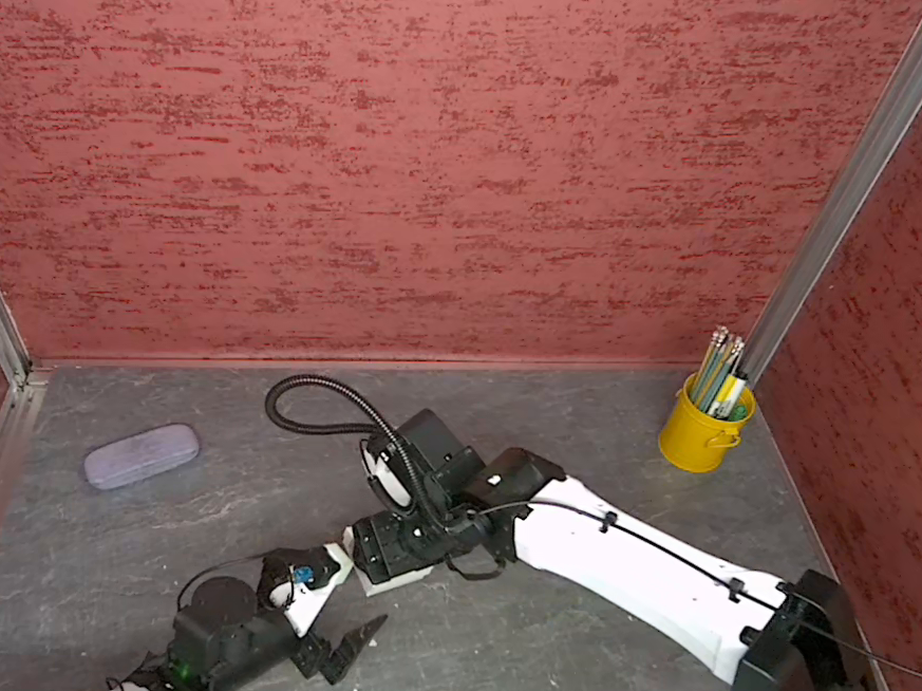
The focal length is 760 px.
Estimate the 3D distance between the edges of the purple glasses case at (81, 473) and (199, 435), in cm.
17.1
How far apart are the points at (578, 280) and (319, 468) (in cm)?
47.4
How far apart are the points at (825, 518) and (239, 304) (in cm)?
90.6
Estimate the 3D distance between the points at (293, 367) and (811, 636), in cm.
89.5
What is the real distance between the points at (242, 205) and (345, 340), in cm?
28.7
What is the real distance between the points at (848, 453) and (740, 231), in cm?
33.8
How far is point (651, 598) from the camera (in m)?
0.52
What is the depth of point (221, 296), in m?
1.16
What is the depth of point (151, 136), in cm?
95.6
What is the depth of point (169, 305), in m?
1.18
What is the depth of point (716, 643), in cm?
48.8
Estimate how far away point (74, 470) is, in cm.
110.1
